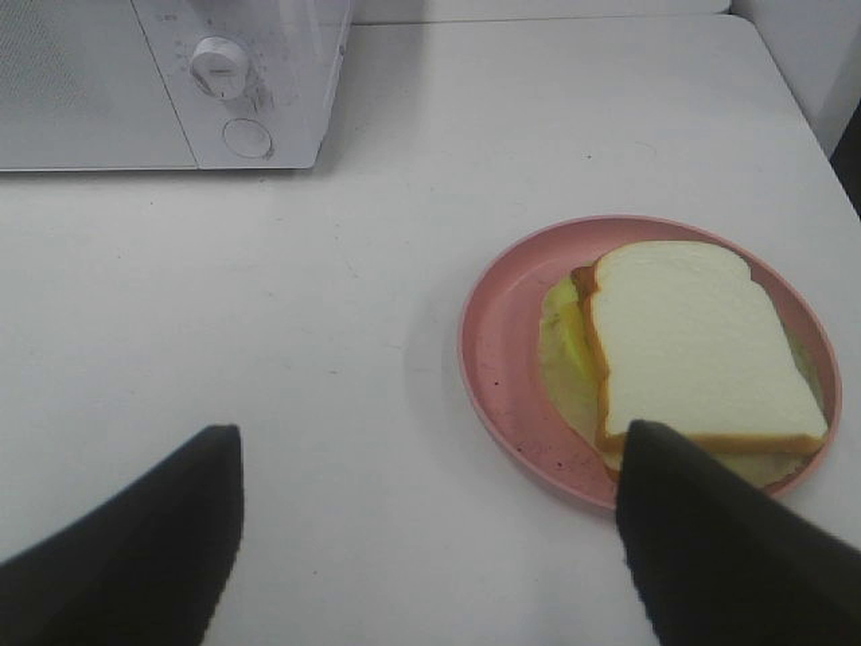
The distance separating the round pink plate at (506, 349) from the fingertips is 303 millimeters.
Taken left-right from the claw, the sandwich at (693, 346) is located 144 millimeters to the right.
